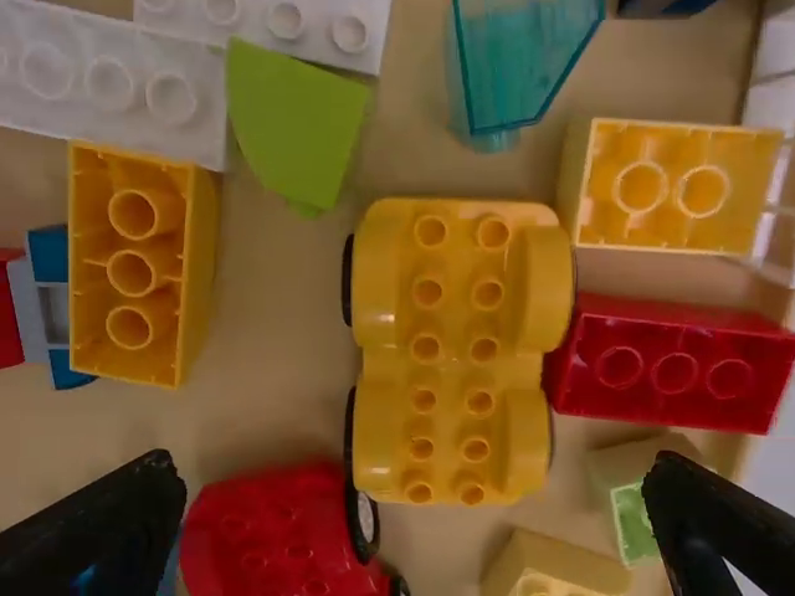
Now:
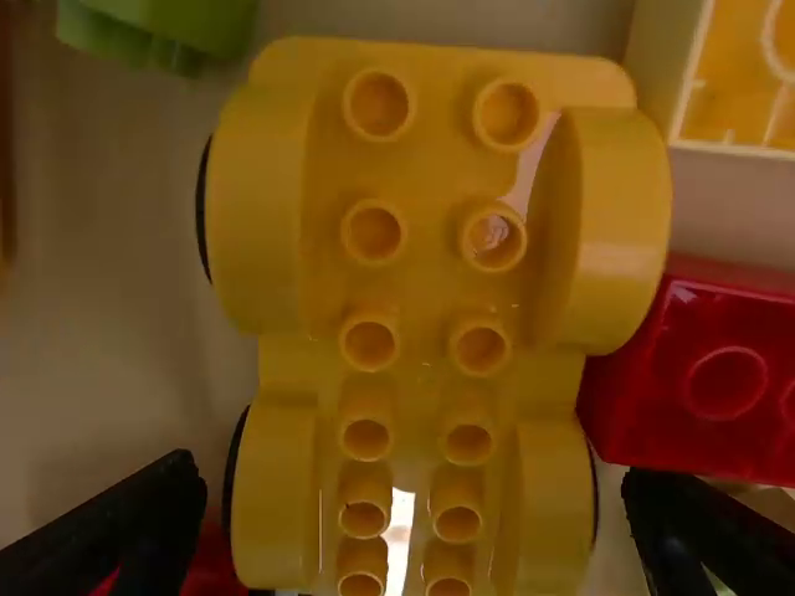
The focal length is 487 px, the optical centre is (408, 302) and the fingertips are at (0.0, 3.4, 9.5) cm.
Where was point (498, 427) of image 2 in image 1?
[496, 394]
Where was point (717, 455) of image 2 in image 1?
[620, 406]
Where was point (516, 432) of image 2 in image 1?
[505, 396]
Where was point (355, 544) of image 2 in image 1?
[417, 465]
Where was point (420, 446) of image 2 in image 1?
[452, 406]
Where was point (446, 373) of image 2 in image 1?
[466, 364]
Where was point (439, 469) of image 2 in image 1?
[463, 419]
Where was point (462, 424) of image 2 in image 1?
[476, 391]
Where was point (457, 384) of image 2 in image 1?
[472, 370]
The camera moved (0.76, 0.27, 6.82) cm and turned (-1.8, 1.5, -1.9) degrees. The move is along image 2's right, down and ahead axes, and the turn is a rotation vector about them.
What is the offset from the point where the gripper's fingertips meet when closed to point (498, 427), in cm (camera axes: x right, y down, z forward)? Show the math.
Same point in image 1: (496, 394)
Lens distortion: small
Without the rotation = (496, 394) rotated by (1.8, -1.5, 1.9) degrees = (480, 381)
Parallax in y = 381 − 427 = -46 px
Pixels from centre = 381 − 302 = 79 px
Depth = (focal length × move down − pixels from centre × move ahead) / parallax = (487 × 0.27 − 79 × 6.82) / (-46) = (131.49 − 538.78) / (-46) = -407.29 / (-46) = 8.9 cm
Right of the camera = (x − centre x) × depth / focal length = (498 − 408) × 8.9 / 487 = 1.6 cm
Down from the camera = (y − centre y) × depth / focal length = (427 − 302) × 8.9 / 487 = 2.3 cm
From the fingertips = (right, down, depth) − fingertips = (1.6, 2.3, 8.9) − (0.0, 3.4, 9.5) = (1.6, -1.1, -0.6) cm
Would closing now pinch that exact spot? maybe
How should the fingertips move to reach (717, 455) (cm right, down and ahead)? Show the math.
Same point in image 1: (620, 406)
Lens distortion: small
Without the rotation = (620, 406) rotated by (1.8, -1.5, 1.9) degrees = (600, 396)
Parallax in x = 600 − 717 = -117 px
Pixels from centre = 600 − 408 = 192 px
Depth = (focal length × move right − pixels from centre × move ahead) / parallax = (487 × 0.76 − 192 × 6.82) / (-117) = (370.12 − 1309.44) / (-117) = -939.32 / (-117) = 8.0 cm
Right of the camera = (x − centre x) × depth / focal length = (717 − 408) × 8.0 / 487 = 5.1 cm
Down from the camera = (y − centre y) × depth / focal length = (455 − 302) × 8.0 / 487 = 2.5 cm
From the fingertips = (right, down, depth) − fingertips = (5.1, 2.5, 8.0) − (0.0, 3.4, 9.5) = (5.1, -0.9, -1.5) cm
Would closing now pinch that exact spot? no
